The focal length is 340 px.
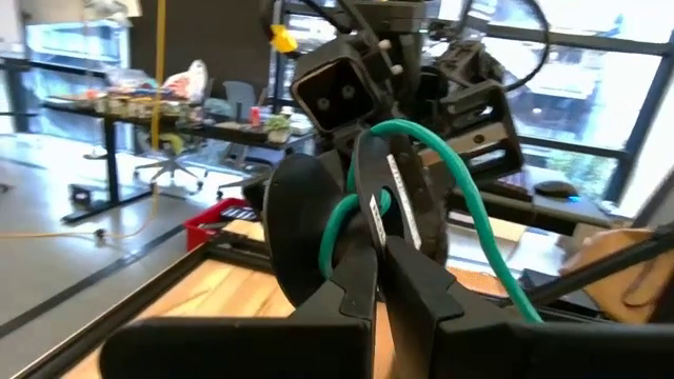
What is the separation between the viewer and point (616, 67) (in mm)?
2945

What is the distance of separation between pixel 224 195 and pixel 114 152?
0.951 metres

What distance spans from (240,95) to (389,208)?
2977 mm

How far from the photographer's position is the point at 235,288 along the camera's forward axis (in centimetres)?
54.8

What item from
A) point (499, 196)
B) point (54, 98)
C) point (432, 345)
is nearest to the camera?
point (432, 345)

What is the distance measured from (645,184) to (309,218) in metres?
3.918

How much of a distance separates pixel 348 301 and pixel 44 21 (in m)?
5.047

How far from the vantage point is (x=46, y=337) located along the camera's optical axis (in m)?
1.414

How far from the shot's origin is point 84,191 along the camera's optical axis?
2.652 meters

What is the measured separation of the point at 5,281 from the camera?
1.700 metres

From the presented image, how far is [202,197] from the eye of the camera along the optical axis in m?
3.165

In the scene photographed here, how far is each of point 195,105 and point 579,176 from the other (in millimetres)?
3450

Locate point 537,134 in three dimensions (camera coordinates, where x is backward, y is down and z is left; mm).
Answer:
(-3279, -569, -1913)

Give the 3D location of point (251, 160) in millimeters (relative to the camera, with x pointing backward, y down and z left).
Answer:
(-3170, -301, 828)

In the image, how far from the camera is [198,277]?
560mm

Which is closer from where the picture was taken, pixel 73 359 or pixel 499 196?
pixel 73 359

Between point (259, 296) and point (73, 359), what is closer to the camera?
point (73, 359)

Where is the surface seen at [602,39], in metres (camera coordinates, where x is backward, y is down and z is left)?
(-2.899, -1.321, -2.260)

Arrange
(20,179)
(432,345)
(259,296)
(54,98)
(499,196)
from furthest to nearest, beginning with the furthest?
(20,179) → (54,98) → (499,196) → (259,296) → (432,345)

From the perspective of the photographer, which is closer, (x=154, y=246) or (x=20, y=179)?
(x=154, y=246)

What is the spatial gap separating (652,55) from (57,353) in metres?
4.080

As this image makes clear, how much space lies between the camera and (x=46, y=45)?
3.648m

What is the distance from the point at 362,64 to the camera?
0.691ft
